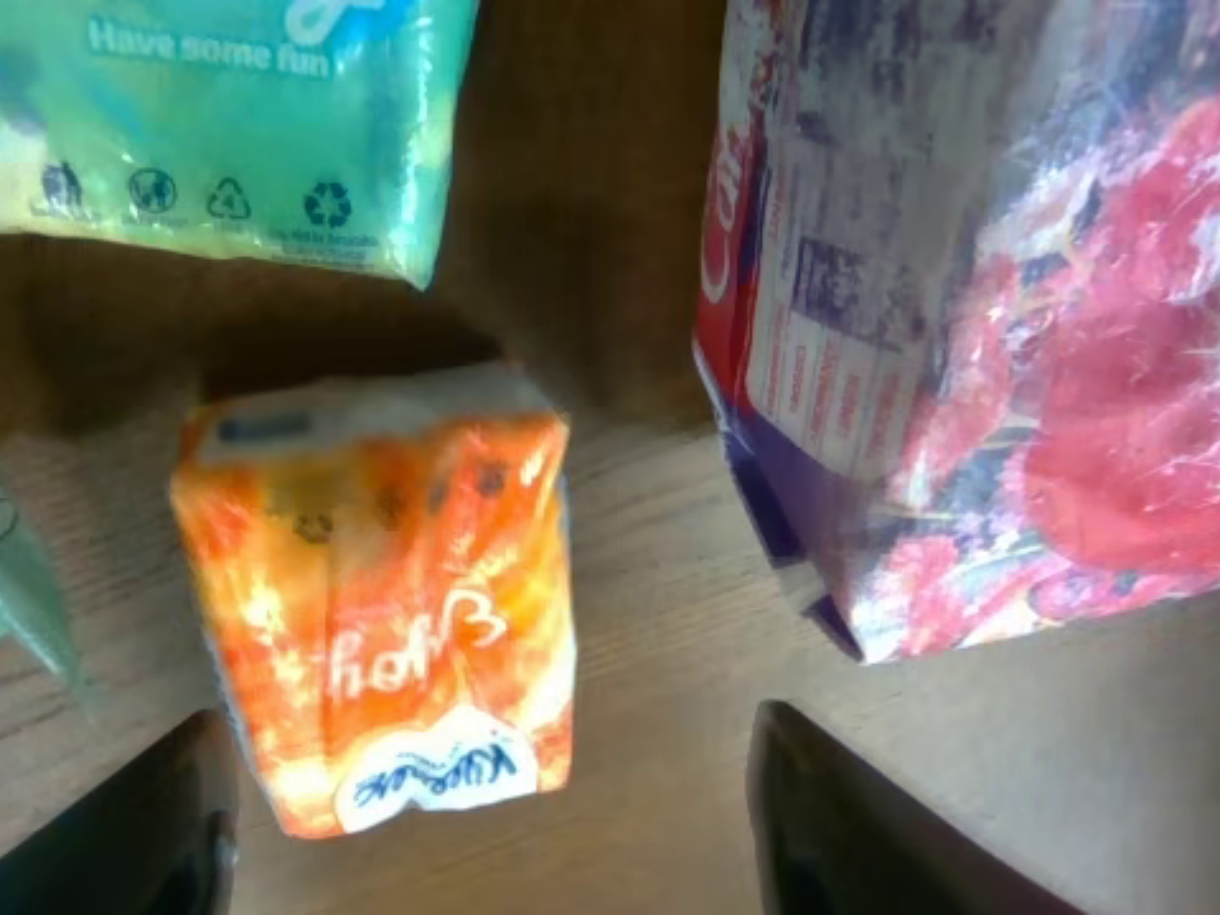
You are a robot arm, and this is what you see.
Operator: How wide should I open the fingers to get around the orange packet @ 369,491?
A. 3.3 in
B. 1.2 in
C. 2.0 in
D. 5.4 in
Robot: C. 2.0 in
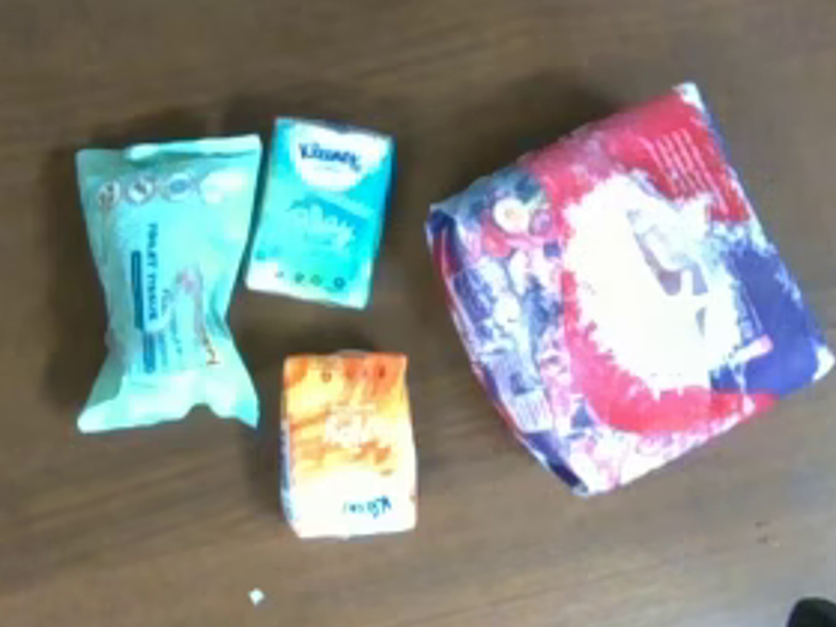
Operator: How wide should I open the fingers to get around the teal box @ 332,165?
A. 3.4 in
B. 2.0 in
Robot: B. 2.0 in
